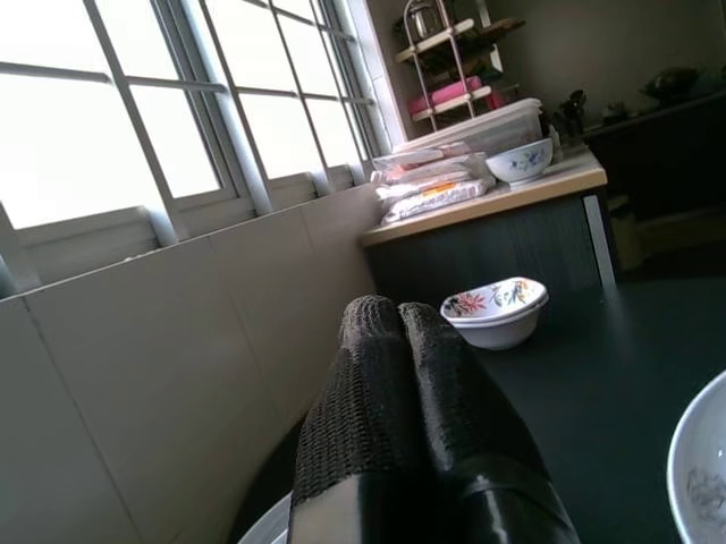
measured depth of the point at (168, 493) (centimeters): 39
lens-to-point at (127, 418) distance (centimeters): 37
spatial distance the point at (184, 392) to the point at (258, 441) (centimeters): 12
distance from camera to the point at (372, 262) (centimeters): 86
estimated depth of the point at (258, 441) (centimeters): 51
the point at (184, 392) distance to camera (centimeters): 43
